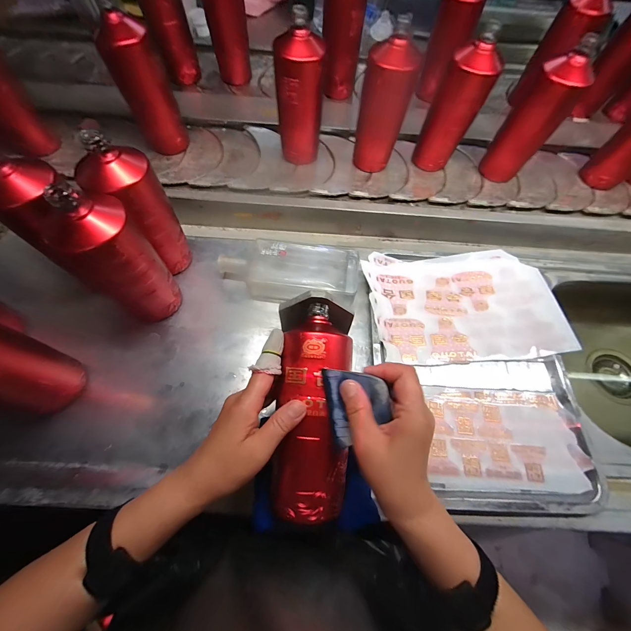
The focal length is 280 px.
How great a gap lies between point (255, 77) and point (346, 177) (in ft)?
1.33

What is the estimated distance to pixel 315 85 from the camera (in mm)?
454

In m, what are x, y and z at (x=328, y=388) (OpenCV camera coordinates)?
(0.013, 0.071, 0.274)

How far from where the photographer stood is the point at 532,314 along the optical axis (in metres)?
0.46

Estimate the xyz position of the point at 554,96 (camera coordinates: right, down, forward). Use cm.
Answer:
(37.1, -33.9, 43.5)

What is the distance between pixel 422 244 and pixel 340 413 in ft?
1.42

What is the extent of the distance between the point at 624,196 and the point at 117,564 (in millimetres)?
967

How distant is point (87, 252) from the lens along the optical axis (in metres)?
0.29

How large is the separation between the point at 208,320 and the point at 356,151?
0.43 metres

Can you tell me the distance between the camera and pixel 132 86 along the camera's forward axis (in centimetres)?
46.0

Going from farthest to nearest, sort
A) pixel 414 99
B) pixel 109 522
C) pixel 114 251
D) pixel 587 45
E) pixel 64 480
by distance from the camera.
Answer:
pixel 414 99 > pixel 587 45 > pixel 64 480 > pixel 114 251 > pixel 109 522

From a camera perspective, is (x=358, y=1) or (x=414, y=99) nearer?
(x=358, y=1)

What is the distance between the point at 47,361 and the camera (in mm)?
342

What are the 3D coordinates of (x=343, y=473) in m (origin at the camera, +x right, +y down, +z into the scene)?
(0.029, 0.158, 0.281)

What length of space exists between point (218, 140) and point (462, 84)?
46.2 centimetres

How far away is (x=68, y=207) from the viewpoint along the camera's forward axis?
0.27 m

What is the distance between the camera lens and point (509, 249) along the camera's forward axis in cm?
57.8

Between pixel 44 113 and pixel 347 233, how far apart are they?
0.66 metres

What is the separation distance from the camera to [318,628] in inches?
8.46

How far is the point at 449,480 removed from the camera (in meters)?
0.35

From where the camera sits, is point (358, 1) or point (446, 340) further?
point (358, 1)

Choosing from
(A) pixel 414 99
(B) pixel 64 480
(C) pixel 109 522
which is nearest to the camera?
(C) pixel 109 522

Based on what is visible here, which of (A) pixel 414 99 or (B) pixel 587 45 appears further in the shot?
(A) pixel 414 99
